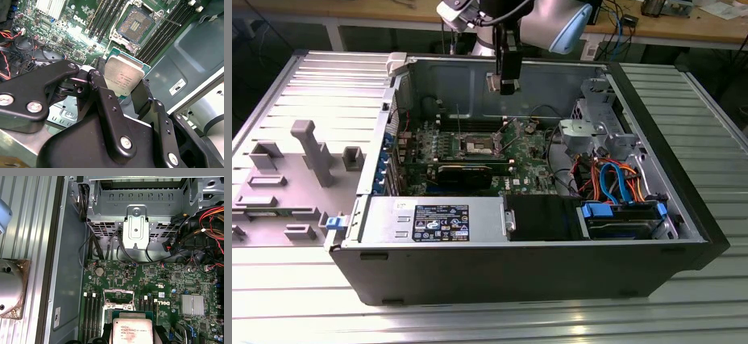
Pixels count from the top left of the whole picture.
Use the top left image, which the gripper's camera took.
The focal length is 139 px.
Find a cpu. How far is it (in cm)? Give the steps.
Position in the image: (123, 77)
Opposite edges: (105, 64), (138, 84)
Size in pixels = sqrt((138 - 105)^2 + (84 - 64)^2) = 39 px
Actual size ≈ 4.2 cm
Distance = focal length * actual size / size in pixels = 139 * 4.2 / 39 = 15.0 cm
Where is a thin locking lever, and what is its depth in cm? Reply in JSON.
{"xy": [171, 21], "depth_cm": 27.4}
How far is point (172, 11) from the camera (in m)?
0.263
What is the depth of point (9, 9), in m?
0.253
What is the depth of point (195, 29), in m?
0.263
